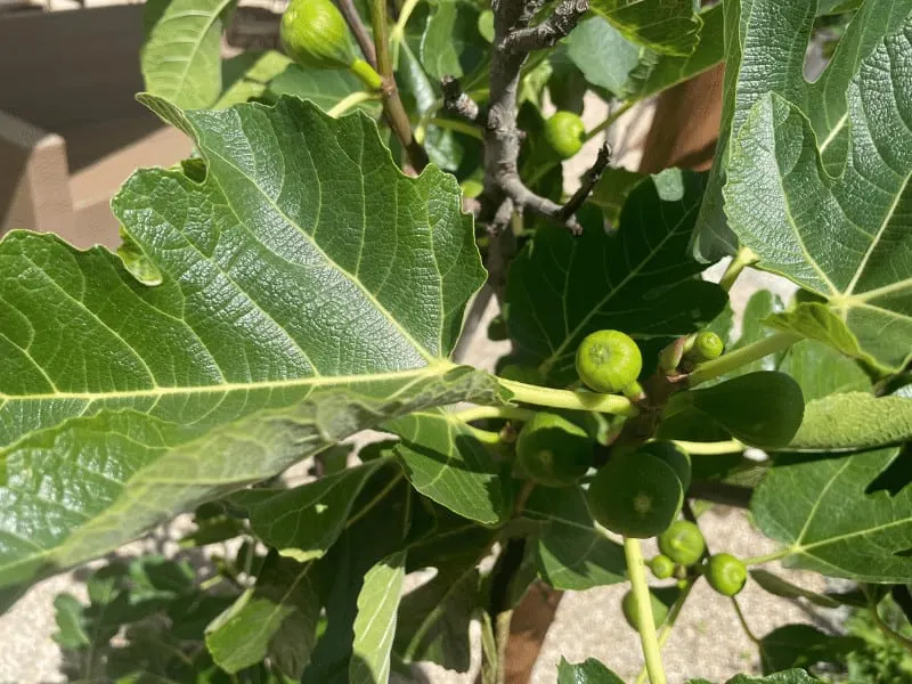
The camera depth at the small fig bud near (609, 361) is 0.391 m.
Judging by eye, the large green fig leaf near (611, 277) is 0.467 m from the camera.
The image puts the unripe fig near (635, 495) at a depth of 0.410 m.
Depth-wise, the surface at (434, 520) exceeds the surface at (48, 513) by 0.170 m.
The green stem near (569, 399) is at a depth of 0.404 m.
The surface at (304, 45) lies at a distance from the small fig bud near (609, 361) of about 0.159 m.
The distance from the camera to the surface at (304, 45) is 0.439 m.
